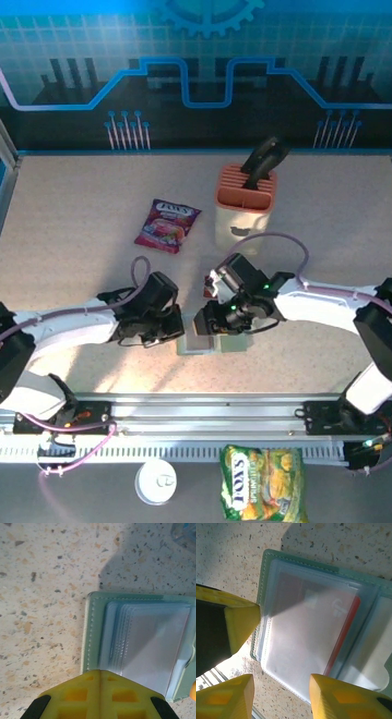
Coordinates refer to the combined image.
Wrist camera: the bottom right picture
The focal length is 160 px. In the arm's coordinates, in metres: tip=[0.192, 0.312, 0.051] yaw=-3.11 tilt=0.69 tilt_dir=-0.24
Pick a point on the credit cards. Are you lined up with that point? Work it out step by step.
Credit cards: at (343, 637)
Where the gripper would land if lowered vertically: (306, 661)
Offset right in the image ~ 0.024 m
Offset up in the image ~ 0.024 m
Image right, in the arm's axes = (cos(yaw), sin(yaw)) = (cos(-3.11), sin(-3.11)) = (-1.000, -0.032)
Image up, in the arm's axes = (-sin(yaw), cos(yaw)) = (0.032, -1.000)
Move = offset right * image right + offset up * image up = 0.024 * (-1.000, -0.032) + 0.024 * (0.032, -1.000) = (-0.023, -0.025) m
Target = tip + move = (0.192, 0.312) + (-0.023, -0.025) = (0.169, 0.287) m
Distance to move = sqrt((-0.023)**2 + (-0.025)**2) = 0.034 m
Lined up (within 0.02 m)? 0.034 >= 0.02, so no
